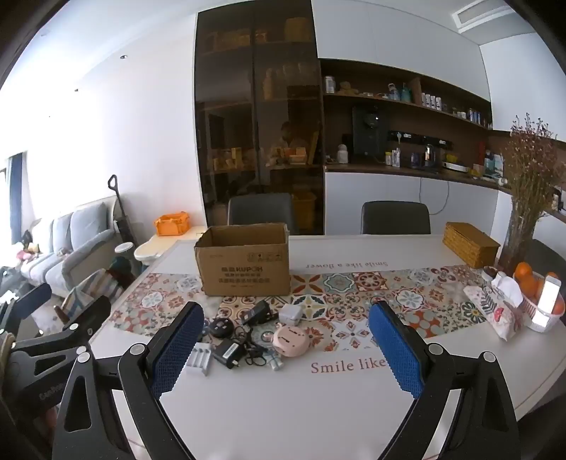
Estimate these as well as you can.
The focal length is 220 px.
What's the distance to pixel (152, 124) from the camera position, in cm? 152.4 cm
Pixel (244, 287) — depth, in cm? 54.7 cm
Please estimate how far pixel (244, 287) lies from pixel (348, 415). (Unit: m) 0.389 m
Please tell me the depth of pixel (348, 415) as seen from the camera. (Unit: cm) 25.8 cm
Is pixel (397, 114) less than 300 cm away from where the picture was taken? yes
